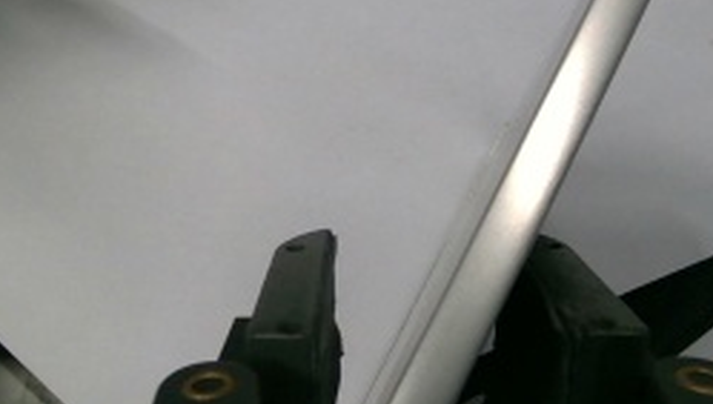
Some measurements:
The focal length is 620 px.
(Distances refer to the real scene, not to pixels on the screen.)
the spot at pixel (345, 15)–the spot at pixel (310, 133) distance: 6 cm
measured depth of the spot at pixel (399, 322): 22 cm
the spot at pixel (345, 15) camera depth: 27 cm
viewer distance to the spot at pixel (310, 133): 26 cm
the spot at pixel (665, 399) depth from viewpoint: 6 cm
